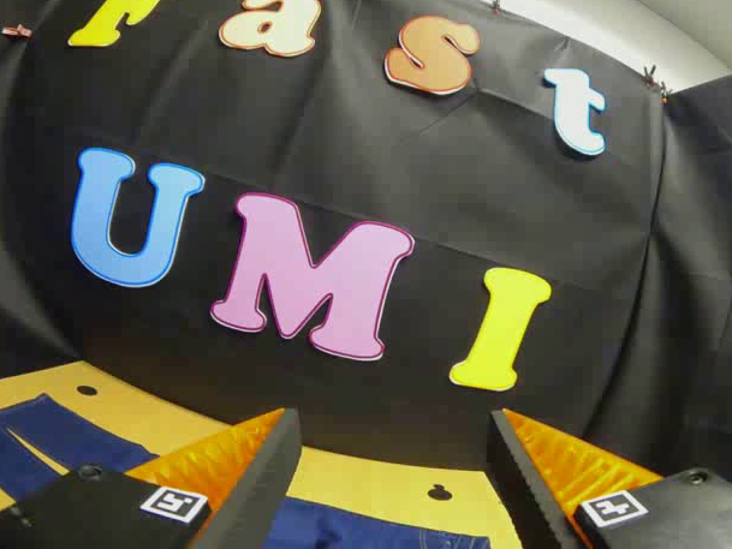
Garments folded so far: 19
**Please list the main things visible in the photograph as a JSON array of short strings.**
["black cloth backdrop", "colourful cut-out letters", "yellowish tabletop", "dark blue fabric", "two gripper fingers"]

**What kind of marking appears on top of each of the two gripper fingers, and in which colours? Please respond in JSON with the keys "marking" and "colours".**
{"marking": "square fiducial marker", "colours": ["black", "white"]}

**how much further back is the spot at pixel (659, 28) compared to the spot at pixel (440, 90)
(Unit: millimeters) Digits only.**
539

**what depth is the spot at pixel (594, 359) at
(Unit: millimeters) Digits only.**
847

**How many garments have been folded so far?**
So far, 19 garments have been folded.

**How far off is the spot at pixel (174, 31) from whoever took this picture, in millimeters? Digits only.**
667

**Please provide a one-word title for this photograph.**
Lettering

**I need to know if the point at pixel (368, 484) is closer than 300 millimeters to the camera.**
no

